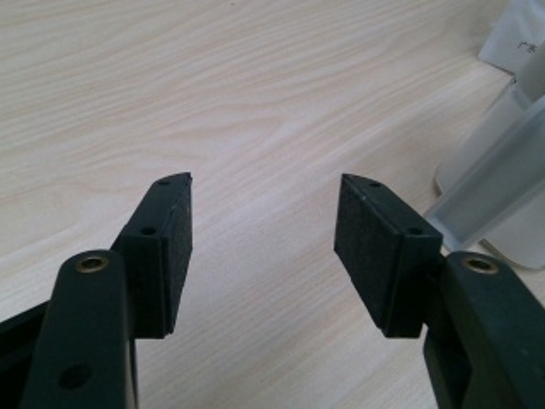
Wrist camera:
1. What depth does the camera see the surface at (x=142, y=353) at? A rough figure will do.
0.14m
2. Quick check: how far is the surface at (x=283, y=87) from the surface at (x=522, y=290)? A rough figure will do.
0.20m
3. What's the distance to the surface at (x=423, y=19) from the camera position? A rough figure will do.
0.32m
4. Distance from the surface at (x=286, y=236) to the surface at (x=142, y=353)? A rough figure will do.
0.08m
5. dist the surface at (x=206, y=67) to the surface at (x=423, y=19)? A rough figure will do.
0.20m
